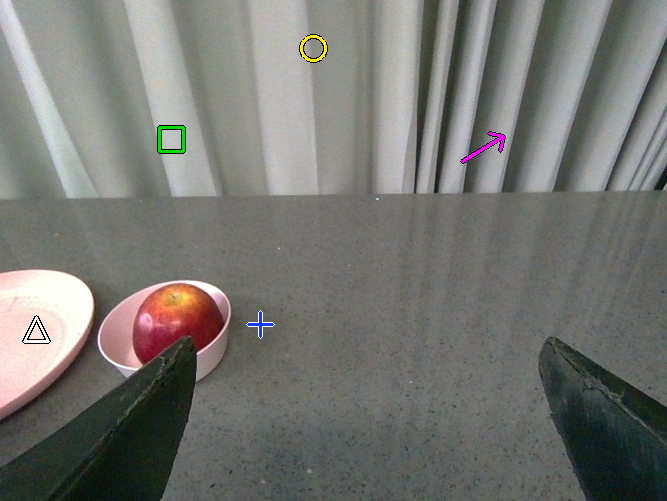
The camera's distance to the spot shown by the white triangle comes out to 0.44 metres.
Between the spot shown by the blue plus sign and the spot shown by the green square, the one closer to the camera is the spot shown by the blue plus sign.
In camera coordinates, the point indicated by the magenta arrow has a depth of 0.66 metres.
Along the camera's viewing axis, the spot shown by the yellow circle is 0.59 metres out.
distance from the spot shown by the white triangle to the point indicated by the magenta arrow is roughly 0.68 metres
